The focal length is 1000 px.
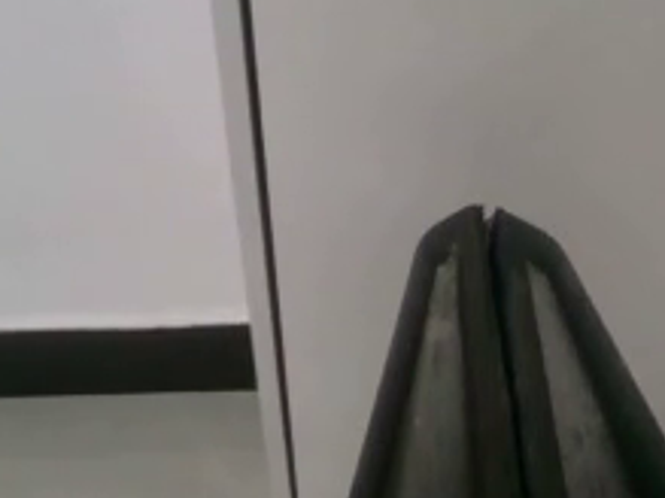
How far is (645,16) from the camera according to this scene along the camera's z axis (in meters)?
0.349

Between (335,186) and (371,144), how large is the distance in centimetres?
2.3

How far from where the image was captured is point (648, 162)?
1.285 ft

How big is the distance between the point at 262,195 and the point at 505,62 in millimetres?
104

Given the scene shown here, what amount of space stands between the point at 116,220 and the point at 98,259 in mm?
44

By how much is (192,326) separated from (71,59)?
0.848 feet

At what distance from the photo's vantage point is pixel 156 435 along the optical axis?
0.866 m

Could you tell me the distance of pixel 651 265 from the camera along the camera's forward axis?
1.403 ft

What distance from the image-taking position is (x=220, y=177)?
29.95 inches

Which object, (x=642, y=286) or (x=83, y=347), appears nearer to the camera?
(x=642, y=286)

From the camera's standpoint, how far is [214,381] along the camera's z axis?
2.920 ft

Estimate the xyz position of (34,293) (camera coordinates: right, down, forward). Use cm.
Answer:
(-24.5, 3.7, 83.7)

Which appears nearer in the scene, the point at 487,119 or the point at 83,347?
the point at 487,119

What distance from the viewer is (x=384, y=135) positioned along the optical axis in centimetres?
37.4

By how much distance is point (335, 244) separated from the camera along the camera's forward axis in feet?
1.330

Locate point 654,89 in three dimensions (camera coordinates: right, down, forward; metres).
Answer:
(0.122, -0.060, 0.369)

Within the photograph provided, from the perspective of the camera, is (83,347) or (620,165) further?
(83,347)

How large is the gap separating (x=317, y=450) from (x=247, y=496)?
349mm

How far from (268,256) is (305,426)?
0.368 feet

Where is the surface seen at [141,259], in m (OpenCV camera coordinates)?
(-0.154, 0.009, 0.816)

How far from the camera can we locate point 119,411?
883 mm
